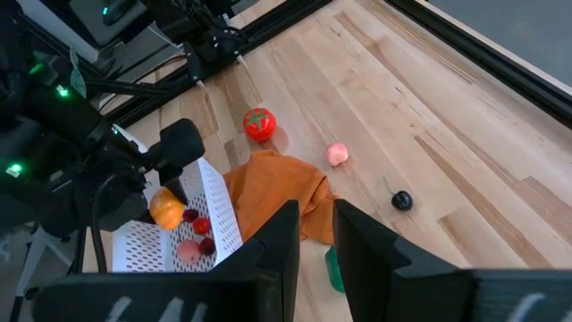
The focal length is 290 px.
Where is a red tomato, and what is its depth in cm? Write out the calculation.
Position in the image: (259, 124)
Opposite edges: (259, 107), (259, 142)
Span in the image = 142 - 107 = 35 px
Physical span: about 5.7 cm
Distance from the camera = focal length * physical span / span in the image = 290 * 5.7 / 35 = 47.2 cm
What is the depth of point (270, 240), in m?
0.072
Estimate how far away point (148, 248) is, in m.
0.424
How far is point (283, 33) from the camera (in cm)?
64.7
